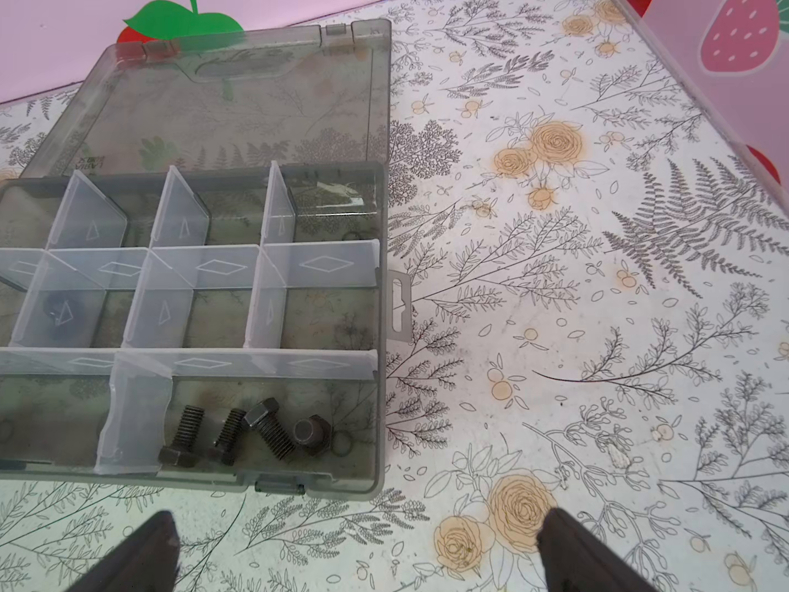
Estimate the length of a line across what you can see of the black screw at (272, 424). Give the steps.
True size ≈ 3.4 cm
Opposite edges: (256, 406), (293, 448)
Size in pixels = √((293 − 256)² + (448 − 406)²) = 56 px
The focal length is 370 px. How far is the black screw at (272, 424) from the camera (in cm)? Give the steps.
Depth = focal length × true size / size in pixels = 370 × 3.4 / 56 = 22.5 cm
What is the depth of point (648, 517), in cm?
20.6
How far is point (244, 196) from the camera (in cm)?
28.7
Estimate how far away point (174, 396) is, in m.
0.256
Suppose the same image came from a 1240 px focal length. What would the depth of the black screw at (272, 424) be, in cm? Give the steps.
Depth = focal length × true size / size in pixels = 1240 × 3.4 / 56 = 75.3 cm
